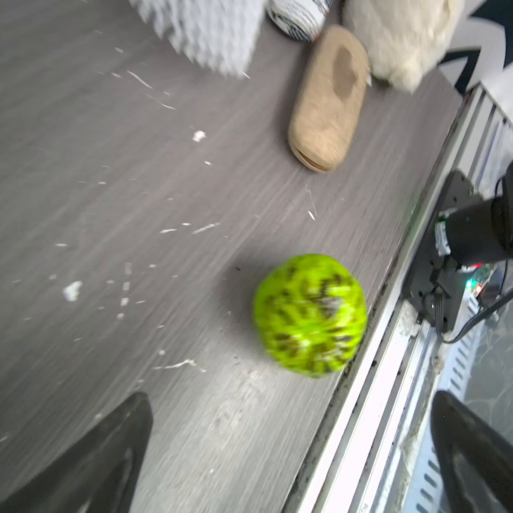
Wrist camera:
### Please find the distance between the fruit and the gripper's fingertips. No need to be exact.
approx. 7cm

